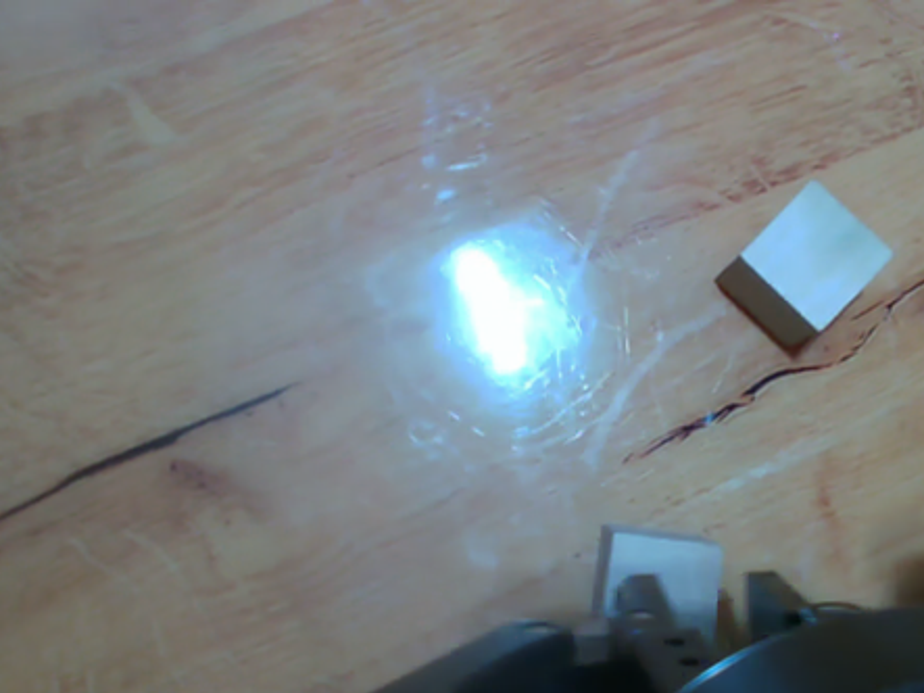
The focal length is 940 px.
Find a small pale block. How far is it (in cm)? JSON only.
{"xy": [814, 257], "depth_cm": 25.2}
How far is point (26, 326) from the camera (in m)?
0.27
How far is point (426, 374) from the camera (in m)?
0.28
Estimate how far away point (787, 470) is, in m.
0.28
